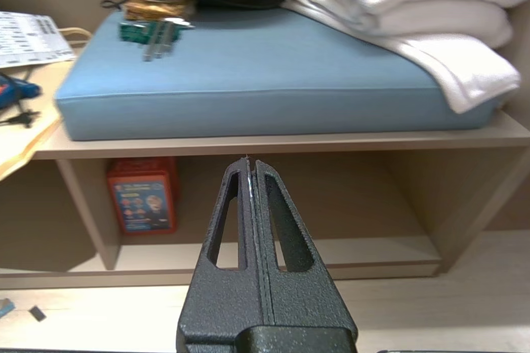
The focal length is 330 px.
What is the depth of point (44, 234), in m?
0.847
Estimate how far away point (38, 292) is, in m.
0.813
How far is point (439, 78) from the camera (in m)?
0.510
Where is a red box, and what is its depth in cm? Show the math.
Position in the image: (143, 197)
Opposite edges: (111, 197), (172, 195)
Size in pixels = √((172 − 111)² + (197 − 195)²) = 61 px
Real size ≈ 14.1 cm
Depth = focal length × real size / size in pixels = 330 × 14.1 / 61 = 76.3 cm
